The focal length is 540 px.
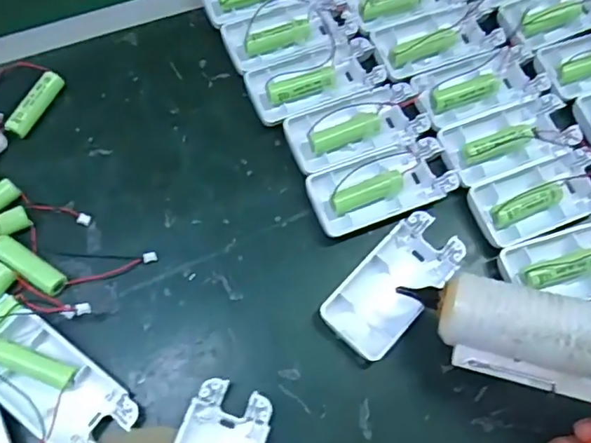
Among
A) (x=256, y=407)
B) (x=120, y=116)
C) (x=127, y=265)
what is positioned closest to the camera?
(x=256, y=407)

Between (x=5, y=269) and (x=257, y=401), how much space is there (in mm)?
170

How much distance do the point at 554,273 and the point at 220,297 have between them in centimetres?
20.6

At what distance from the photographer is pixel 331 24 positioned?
1.305 feet

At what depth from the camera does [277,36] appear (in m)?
0.393

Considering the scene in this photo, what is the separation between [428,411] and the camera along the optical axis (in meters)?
0.320

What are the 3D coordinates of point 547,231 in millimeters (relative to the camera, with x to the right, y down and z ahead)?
(161, 7, 352)

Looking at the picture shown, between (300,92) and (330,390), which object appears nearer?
(330,390)

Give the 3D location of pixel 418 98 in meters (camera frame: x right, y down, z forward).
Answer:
(0.085, -0.086, 0.380)

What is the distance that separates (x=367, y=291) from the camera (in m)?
0.338

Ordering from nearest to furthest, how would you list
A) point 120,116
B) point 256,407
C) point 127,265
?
1. point 256,407
2. point 127,265
3. point 120,116

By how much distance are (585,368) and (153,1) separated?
37.5cm

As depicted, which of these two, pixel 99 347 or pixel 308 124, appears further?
pixel 308 124

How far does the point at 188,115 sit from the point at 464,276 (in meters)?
0.215

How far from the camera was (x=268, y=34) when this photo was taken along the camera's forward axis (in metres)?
0.391

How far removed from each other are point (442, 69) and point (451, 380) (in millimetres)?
214

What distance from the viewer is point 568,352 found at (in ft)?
0.878

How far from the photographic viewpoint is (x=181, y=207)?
14.05 inches

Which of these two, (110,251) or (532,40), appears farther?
(532,40)

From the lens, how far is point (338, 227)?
0.346 metres

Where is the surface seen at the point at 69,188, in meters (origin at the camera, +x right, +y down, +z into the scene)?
(-0.149, -0.021, 0.355)

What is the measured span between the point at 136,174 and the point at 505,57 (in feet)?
0.909

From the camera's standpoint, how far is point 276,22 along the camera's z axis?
0.400 meters
